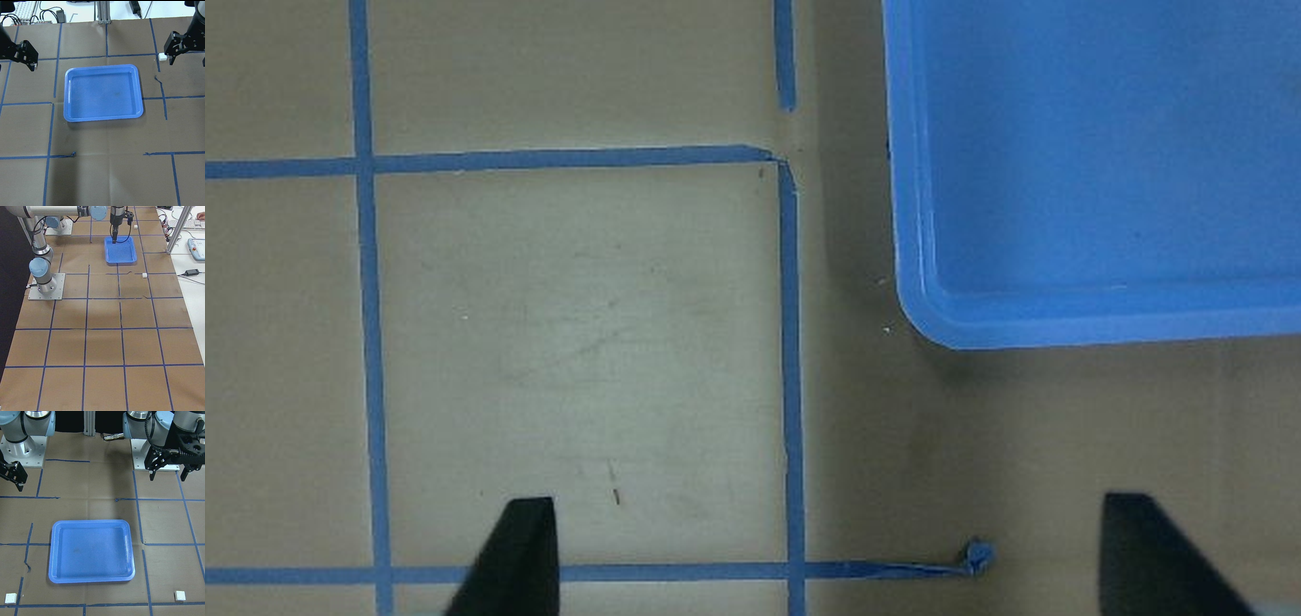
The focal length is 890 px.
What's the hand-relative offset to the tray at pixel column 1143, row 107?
It's 7.7 inches right, 2.5 inches up and 13.5 inches forward.
